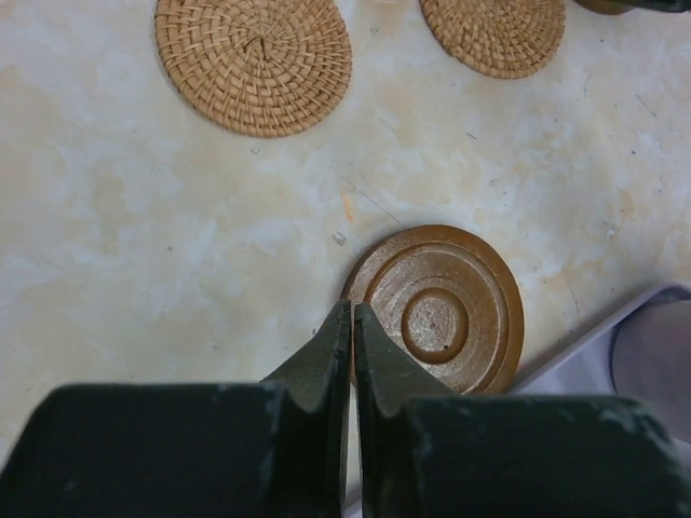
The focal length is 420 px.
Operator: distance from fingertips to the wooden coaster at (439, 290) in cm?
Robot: 9.5
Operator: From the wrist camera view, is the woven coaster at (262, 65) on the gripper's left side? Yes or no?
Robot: yes
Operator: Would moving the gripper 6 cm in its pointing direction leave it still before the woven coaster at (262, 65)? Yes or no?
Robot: yes
